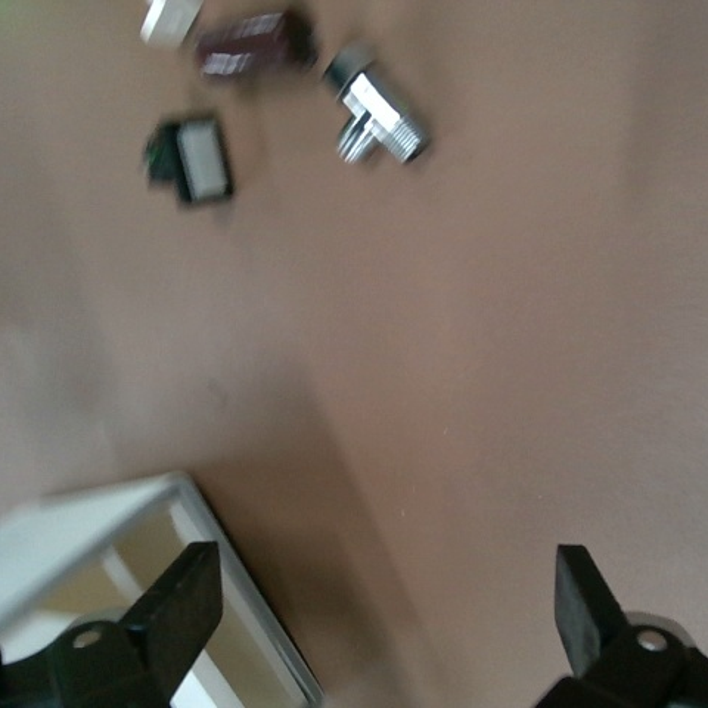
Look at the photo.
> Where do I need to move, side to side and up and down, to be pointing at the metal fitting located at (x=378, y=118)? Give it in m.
0.012 meters to the left, then 0.168 meters up
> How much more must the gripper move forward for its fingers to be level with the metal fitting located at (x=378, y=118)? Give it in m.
0.125 meters
